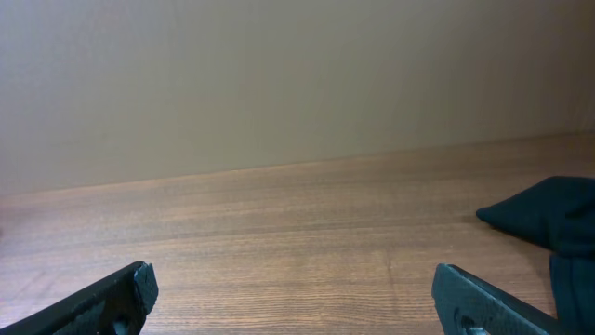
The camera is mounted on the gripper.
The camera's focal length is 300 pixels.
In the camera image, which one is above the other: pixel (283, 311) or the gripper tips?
the gripper tips

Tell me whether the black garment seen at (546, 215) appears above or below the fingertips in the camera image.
above

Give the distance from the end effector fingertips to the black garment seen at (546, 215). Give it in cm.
37.6 centimeters

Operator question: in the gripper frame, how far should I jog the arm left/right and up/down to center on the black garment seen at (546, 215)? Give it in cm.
right 28.4 centimeters / down 12.0 centimeters

